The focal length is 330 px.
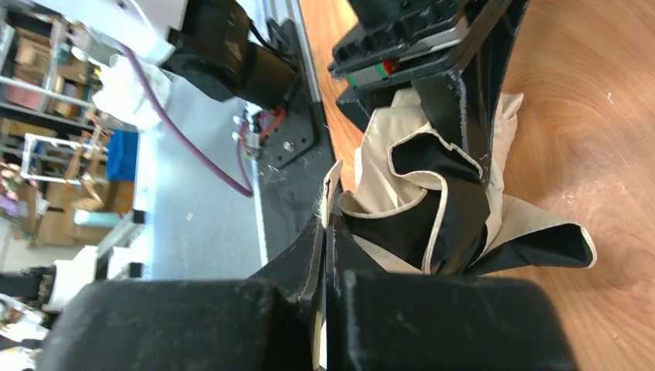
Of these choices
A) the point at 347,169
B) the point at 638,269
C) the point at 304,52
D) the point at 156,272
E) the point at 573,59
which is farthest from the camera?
the point at 156,272

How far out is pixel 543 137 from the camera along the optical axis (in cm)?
20.6

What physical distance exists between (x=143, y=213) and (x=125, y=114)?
0.716ft

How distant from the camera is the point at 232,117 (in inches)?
19.79

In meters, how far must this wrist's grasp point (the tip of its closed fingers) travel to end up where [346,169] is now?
0.174

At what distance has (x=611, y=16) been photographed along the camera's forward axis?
0.633 feet

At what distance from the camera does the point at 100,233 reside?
3125 mm

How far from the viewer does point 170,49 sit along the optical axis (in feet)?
0.927

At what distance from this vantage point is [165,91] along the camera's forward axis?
73.1 cm

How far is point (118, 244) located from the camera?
28.69 inches

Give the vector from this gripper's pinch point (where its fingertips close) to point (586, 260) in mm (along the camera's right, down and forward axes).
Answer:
(128, 17, 3)

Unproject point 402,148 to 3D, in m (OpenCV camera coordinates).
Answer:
(0.036, -0.016, 0.153)

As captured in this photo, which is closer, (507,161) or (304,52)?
(507,161)

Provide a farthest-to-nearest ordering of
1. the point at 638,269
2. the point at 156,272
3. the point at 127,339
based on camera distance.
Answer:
the point at 156,272
the point at 638,269
the point at 127,339

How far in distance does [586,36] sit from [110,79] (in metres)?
0.773

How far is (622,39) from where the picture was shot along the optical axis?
18.7 centimetres

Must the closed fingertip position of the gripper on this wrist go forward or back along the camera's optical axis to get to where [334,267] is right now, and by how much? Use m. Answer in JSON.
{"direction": "back", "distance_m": 0.062}

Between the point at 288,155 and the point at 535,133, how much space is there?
0.237 meters

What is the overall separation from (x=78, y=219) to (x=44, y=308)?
2.667 metres

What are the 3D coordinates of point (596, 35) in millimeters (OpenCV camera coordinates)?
(163, -89, 196)

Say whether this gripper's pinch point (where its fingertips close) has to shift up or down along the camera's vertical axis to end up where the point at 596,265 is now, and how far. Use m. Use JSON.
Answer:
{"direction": "down", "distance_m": 0.026}

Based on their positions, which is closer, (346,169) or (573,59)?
(573,59)

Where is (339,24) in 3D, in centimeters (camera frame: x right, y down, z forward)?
(1.7, -17.9, 37.1)

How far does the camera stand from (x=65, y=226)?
303.0 centimetres

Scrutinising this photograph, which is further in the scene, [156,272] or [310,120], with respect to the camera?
[156,272]

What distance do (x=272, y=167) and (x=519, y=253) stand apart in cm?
28.5

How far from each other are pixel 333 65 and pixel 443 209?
0.101 m
